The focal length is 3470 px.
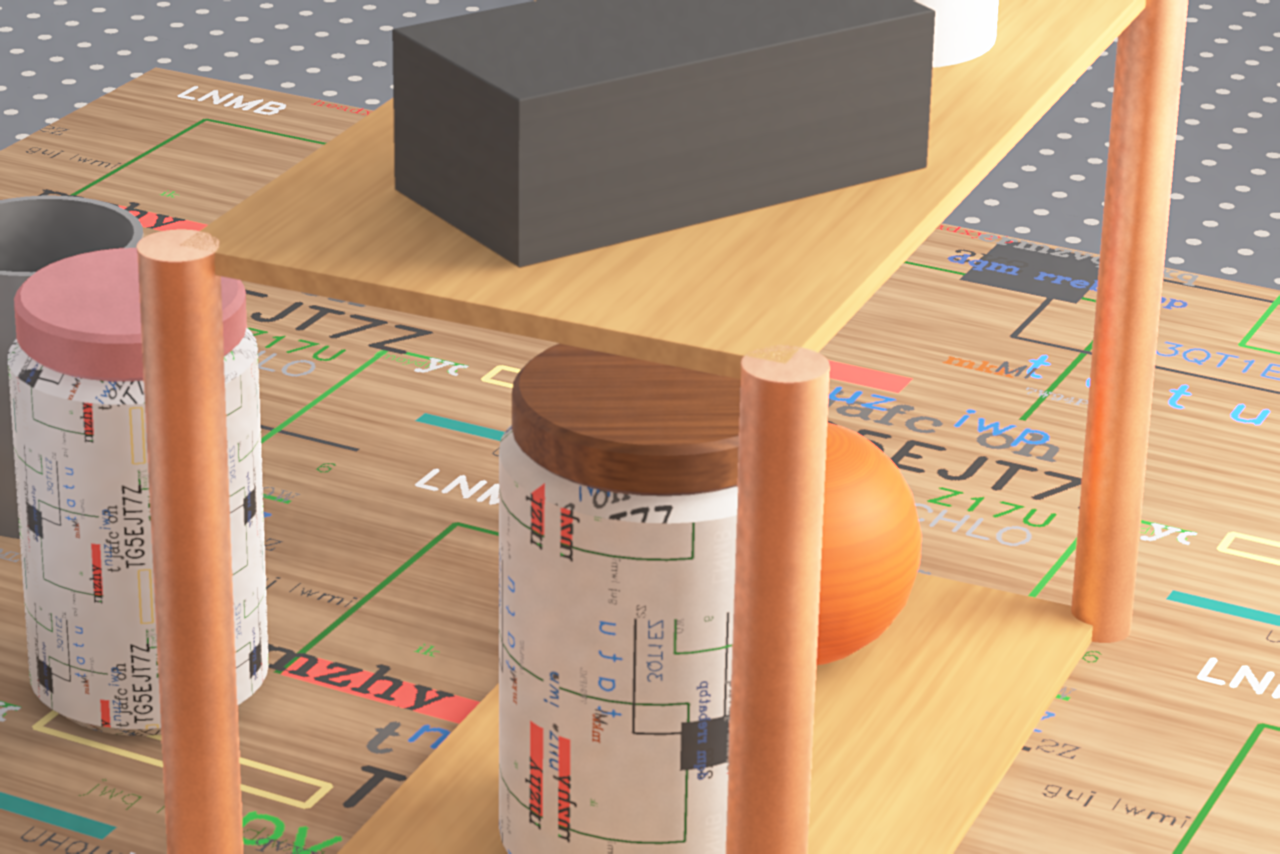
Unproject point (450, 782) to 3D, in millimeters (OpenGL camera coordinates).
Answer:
(-56, -105, -1026)

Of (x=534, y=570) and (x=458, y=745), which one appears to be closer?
(x=534, y=570)

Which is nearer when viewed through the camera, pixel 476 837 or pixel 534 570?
pixel 534 570

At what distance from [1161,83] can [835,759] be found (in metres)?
0.225

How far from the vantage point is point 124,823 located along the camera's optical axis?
3.328 feet

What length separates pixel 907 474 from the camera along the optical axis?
1229 millimetres

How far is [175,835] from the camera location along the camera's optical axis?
90.2cm

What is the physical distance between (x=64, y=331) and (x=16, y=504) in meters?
0.179

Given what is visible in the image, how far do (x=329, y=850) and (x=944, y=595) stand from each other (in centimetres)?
24.1

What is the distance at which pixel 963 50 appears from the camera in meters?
0.963

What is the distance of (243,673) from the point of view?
3.488 feet

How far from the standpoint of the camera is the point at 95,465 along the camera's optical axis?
1.013 meters

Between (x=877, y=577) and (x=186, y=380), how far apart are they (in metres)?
0.287

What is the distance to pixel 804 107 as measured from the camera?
0.860 m

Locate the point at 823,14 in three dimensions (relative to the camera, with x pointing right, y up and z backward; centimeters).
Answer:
(4.6, 10.3, -86.8)

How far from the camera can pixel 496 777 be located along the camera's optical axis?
1029 millimetres

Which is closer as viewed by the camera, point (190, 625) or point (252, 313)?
point (190, 625)
